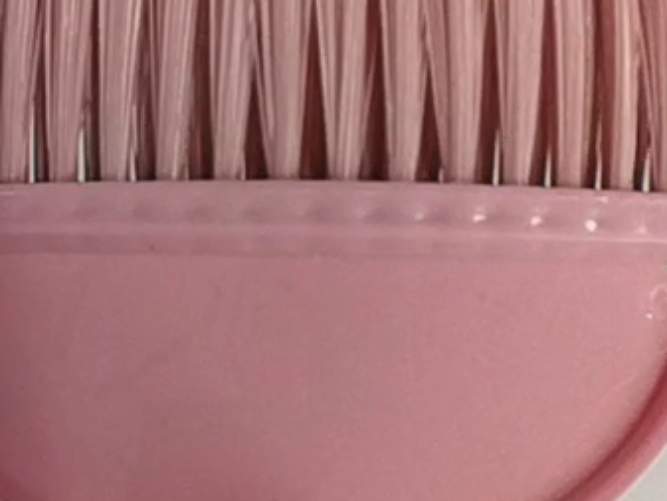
(1) Distance of point column 450, row 6 relative to point column 555, row 410? Report lengths in m. Format: JSON
Solution: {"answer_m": 0.050}
(2) What's the distance from my viewpoint to point column 555, row 410? Report lengths in m. Format: JSON
Solution: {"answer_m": 0.079}
(3) Tell me the distance from the viewpoint to point column 250, row 468. Report lengths in m. Format: JSON
Solution: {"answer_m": 0.078}
(4) Give the depth of point column 382, row 464 relative to the camera. Report lengths in m. Format: JSON
Solution: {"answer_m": 0.079}
(5) depth from camera for point column 450, row 6
Report lengths in m. Format: JSON
Solution: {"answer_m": 0.074}
(6) Report the depth value at point column 175, row 393. Report lengths in m. Format: JSON
Solution: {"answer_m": 0.077}
